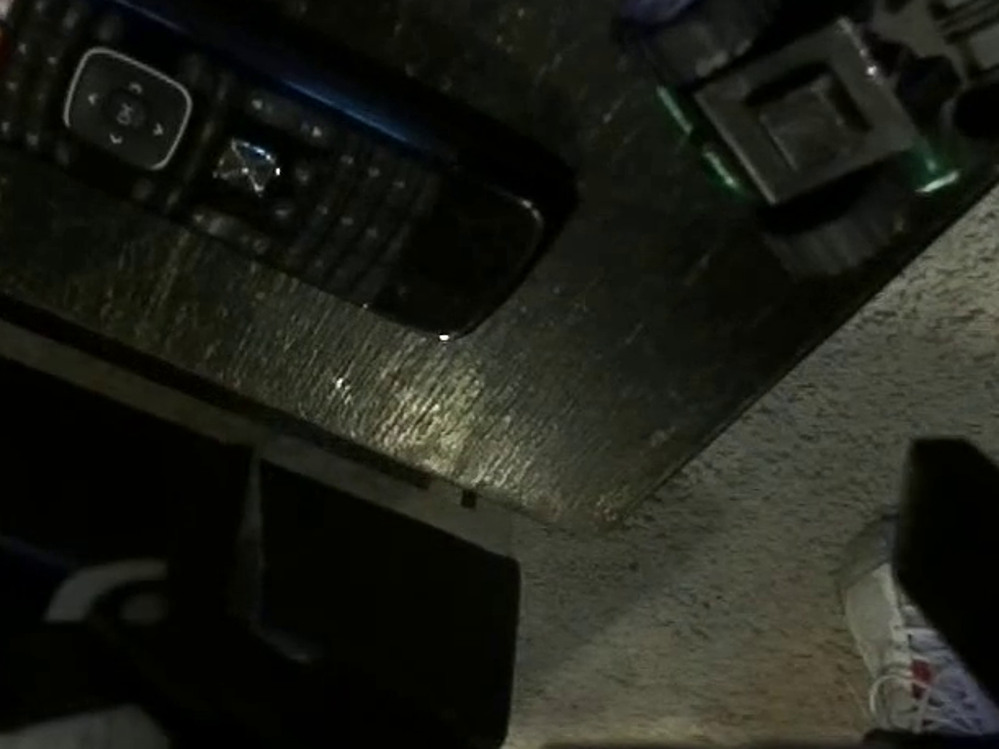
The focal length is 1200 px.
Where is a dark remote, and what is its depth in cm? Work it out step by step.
Pixel: (98, 56)
Opposite edges: (182, 220), (283, 18)
Size in pixels = √((283 - 182)² + (220 - 18)²) = 226 px
Actual size ≈ 5.3 cm
Distance from the camera = focal length · actual size / size in pixels = 1200 · 5.3 / 226 = 28.1 cm
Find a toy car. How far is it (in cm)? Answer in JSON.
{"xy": [891, 48], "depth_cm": 20.7}
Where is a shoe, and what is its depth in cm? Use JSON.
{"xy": [927, 697], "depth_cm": 90.1}
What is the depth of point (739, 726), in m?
1.14
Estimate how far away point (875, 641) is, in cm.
93.6
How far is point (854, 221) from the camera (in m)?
0.23
